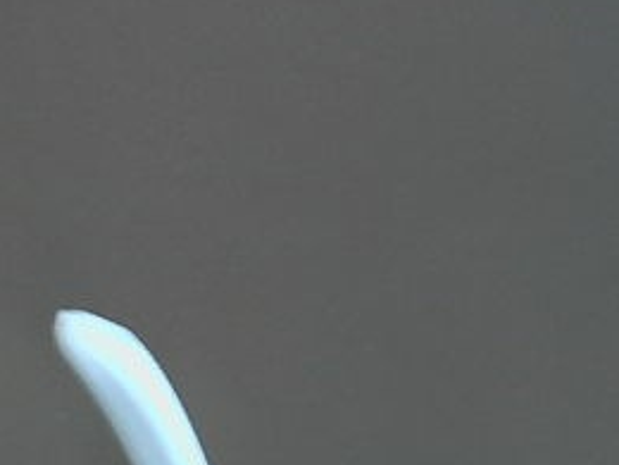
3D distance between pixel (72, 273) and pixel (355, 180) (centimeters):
7
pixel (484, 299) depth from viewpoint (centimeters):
24
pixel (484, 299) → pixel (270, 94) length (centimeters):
6
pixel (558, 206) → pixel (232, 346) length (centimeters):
8
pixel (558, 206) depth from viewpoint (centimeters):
24
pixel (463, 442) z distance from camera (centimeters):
25
